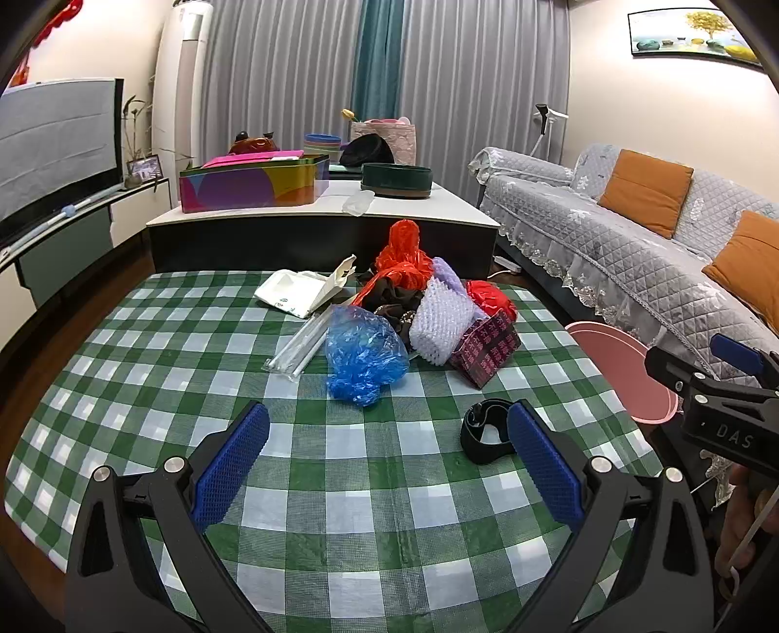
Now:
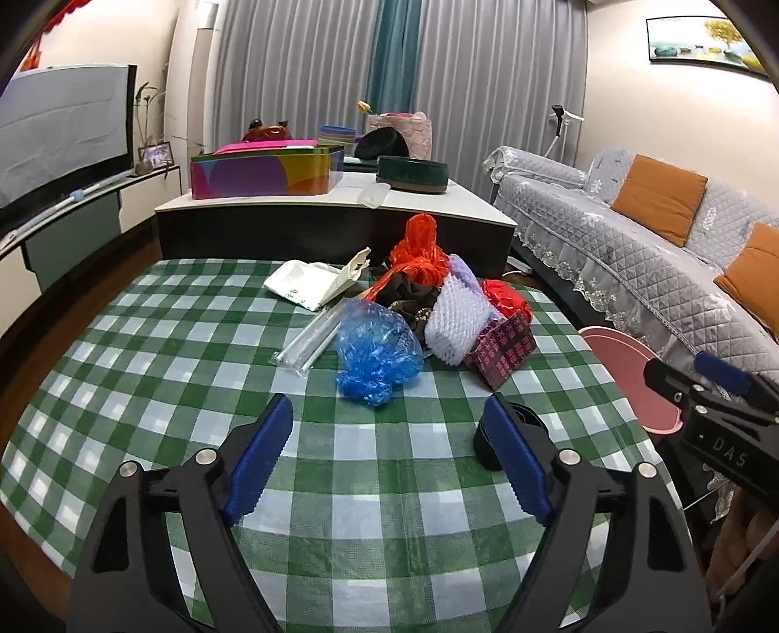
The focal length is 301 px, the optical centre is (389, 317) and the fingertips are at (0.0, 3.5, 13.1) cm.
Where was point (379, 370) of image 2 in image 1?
[366, 372]
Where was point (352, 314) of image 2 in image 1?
[339, 320]
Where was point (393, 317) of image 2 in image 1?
[378, 321]
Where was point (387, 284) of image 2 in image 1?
[372, 289]
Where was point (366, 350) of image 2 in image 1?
[353, 353]
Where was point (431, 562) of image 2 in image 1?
[422, 554]
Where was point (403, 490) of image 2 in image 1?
[393, 485]
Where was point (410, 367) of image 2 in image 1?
[396, 368]
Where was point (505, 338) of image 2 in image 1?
[489, 337]
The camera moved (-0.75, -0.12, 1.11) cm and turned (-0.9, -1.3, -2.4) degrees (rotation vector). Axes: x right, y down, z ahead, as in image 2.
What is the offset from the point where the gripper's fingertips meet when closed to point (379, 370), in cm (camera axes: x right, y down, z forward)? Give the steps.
In image 1: (366, 372)
Lens distortion: small
Without the rotation = (366, 372) rotated by (0.9, 1.3, 2.4) degrees = (371, 366)
Parallax in x = 371 - 379 = -8 px, too small to triangulate
Depth by eye: about 24.1 cm
Right of the camera = (x - centre x) * depth / focal length = (379 - 389) * 24.1 / 301 = -0.8 cm
Down from the camera = (y - centre y) * depth / focal length = (370 - 317) * 24.1 / 301 = 4.2 cm
Offset = (right, down, depth) - fingertips = (-0.8, 4.2, 24.1) - (0.0, 3.5, 13.1) = (-0.8, 0.7, 11.0) cm
If I closed now, would that point be between the fingertips? no
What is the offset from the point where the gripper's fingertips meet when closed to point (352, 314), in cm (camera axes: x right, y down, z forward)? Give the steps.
In image 1: (339, 320)
Lens distortion: small
Without the rotation = (339, 320) rotated by (0.9, 1.3, 2.4) degrees = (346, 313)
Parallax in x = 346 - 352 = -6 px, too small to triangulate
Depth by eye: about 28.0 cm
Right of the camera = (x - centre x) * depth / focal length = (352 - 389) * 28.0 / 301 = -3.4 cm
Down from the camera = (y - centre y) * depth / focal length = (314 - 317) * 28.0 / 301 = -0.3 cm
Offset = (right, down, depth) - fingertips = (-3.4, -0.3, 28.0) - (0.0, 3.5, 13.1) = (-3.4, -3.8, 14.9) cm
If I closed now, would that point be between the fingertips? no
